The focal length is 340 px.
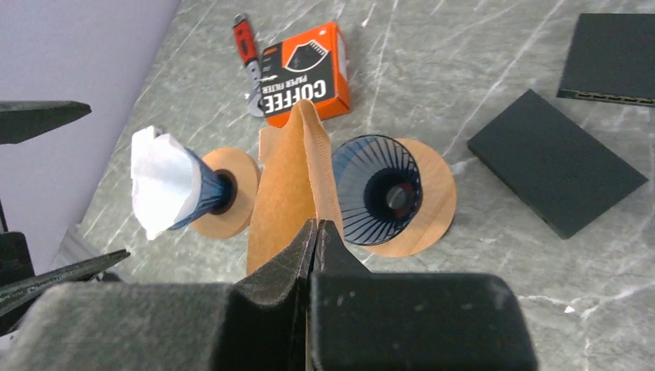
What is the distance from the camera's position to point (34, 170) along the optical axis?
2.256 ft

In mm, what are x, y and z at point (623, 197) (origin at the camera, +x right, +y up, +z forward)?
(309, -14, 353)

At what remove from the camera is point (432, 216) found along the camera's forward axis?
316 mm

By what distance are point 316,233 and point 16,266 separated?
22.1 centimetres

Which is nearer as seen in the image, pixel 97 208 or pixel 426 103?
pixel 426 103

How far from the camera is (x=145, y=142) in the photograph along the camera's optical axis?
2.315 ft

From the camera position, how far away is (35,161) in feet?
2.24

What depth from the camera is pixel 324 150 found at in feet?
0.54

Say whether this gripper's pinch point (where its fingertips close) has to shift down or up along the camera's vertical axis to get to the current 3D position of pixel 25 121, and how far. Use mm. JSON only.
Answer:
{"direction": "up", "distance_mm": 54}

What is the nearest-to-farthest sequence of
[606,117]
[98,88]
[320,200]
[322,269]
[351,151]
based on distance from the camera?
[322,269], [320,200], [351,151], [606,117], [98,88]

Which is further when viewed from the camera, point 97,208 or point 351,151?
point 97,208

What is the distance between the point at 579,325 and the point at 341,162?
1.060ft

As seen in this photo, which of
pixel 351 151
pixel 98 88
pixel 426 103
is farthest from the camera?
pixel 98 88

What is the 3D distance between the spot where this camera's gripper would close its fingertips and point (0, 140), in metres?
0.21

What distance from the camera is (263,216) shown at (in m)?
0.15

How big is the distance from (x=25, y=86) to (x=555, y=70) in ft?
2.94

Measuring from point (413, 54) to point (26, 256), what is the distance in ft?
1.66

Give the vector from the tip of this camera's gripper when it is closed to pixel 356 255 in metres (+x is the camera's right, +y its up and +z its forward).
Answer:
(0.039, -0.085, 0.340)

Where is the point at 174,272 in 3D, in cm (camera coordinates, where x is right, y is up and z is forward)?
(-30.1, -16.7, 63.0)

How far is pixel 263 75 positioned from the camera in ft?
1.82

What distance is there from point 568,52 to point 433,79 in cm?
16.9

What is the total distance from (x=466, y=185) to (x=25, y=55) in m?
0.81

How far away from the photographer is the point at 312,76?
1.694 feet

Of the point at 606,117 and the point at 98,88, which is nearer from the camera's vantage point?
the point at 606,117

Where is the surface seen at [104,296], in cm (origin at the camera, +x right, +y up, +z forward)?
(-2.2, -1.1, 3.3)

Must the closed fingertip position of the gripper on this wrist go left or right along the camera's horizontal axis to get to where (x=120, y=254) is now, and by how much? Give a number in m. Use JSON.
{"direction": "left", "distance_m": 0.121}

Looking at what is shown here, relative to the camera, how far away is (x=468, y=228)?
43.4 cm
